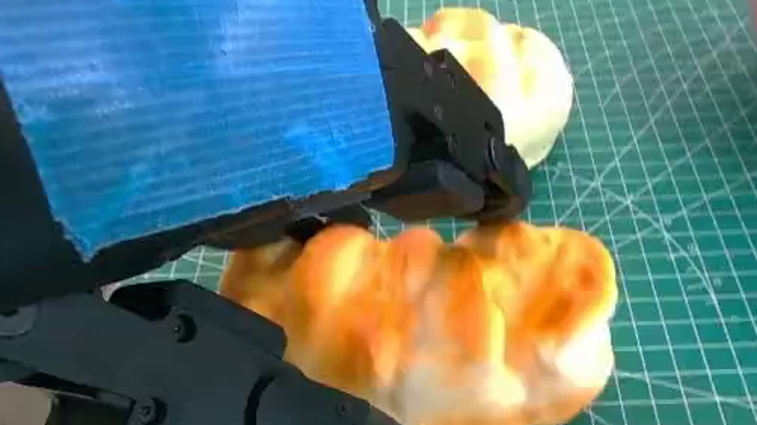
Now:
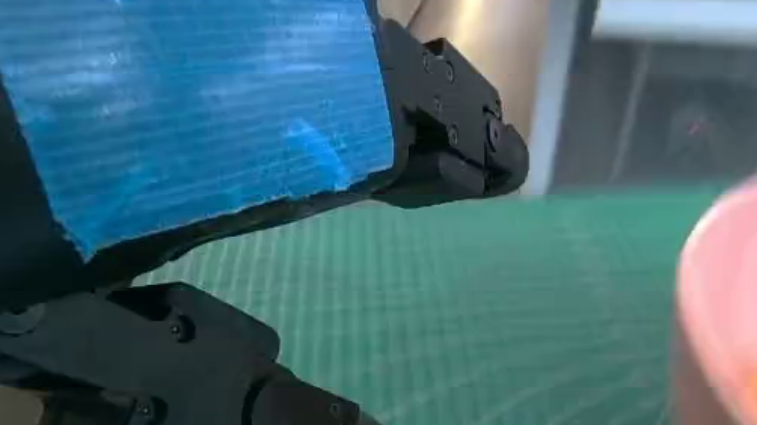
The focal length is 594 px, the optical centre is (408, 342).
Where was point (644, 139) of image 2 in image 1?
out of view
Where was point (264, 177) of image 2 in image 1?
on the gripper
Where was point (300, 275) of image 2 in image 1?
out of view
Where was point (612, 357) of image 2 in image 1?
out of view
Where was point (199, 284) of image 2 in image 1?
out of view
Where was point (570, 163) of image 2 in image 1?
out of view
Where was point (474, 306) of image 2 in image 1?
out of view
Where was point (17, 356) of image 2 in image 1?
on the gripper
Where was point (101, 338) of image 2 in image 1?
on the gripper
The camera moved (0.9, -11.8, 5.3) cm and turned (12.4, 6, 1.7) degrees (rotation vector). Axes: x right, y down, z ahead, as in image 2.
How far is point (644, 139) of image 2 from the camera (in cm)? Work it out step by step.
In image 1: out of view, so can't triangulate
Estimated depth ≈ 113.9 cm
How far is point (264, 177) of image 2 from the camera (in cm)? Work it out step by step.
In image 1: it moves with the camera, so can't triangulate
Estimated depth ≈ 6.2 cm
